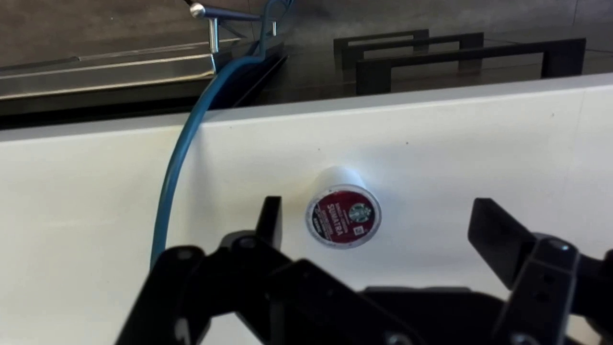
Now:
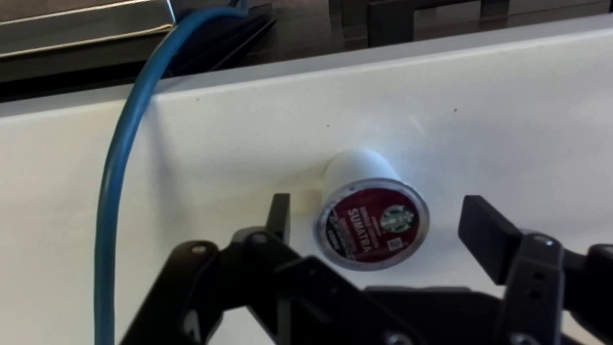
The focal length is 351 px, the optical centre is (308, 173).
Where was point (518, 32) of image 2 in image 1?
[450, 92]
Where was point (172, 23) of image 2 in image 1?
[213, 71]
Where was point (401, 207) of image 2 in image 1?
[362, 204]
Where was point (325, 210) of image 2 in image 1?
[312, 204]
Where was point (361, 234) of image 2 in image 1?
[336, 222]
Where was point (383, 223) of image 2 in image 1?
[350, 215]
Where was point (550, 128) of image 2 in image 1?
[474, 158]
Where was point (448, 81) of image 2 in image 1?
[400, 123]
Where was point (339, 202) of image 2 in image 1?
[321, 199]
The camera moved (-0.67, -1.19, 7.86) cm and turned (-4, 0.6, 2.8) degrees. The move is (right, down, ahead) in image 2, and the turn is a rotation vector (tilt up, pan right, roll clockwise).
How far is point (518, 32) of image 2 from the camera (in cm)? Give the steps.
Same point in image 1: (450, 92)
Lens distortion: small
Without the rotation = (450, 92) rotated by (4, -0.6, -2.8) degrees = (444, 59)
Shift in x = 444 - 518 = -74 px
Pixels from centre = 444 - 308 = 136 px
Depth = (focal length * move right - pixels from centre * move ahead) / shift = (351 * (-0.67) - 136 * 7.86) / (-74) = (-235.17 - 1068.96) / (-74) = -1304.13 / (-74) = 17.6 cm
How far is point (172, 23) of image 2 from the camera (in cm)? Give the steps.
Same point in image 1: (213, 71)
Lens distortion: small
Without the rotation = (213, 71) rotated by (4, -0.6, -2.8) degrees = (201, 49)
Shift in x = 201 - 172 = 29 px
Pixels from centre = 201 - 308 = -107 px
Depth = (focal length * move right - pixels from centre * move ahead) / shift = (351 * (-0.67) - (-107) * 7.86) / 29 = (-235.17 - (-841.02)) / 29 = 605.85 / 29 = 20.9 cm
